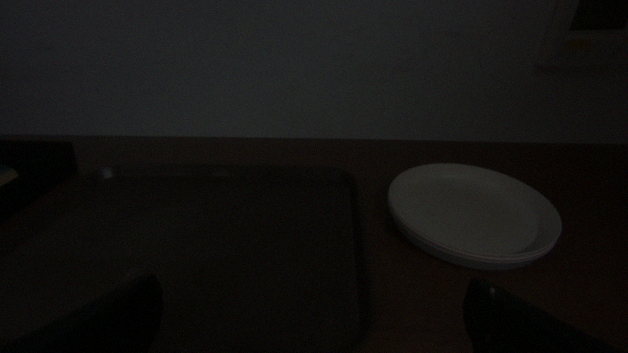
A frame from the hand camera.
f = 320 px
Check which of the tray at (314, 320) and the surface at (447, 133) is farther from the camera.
The surface at (447, 133).
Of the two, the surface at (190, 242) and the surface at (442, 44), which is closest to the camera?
The surface at (190, 242).
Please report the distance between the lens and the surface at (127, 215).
Around 0.410 m.
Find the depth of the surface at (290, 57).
Around 0.560 m.
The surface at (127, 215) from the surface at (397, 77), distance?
Around 0.479 m.
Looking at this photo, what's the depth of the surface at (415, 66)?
Around 0.554 m.
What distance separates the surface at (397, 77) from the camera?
Around 0.566 m.
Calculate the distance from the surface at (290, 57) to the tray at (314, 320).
Around 0.441 m.
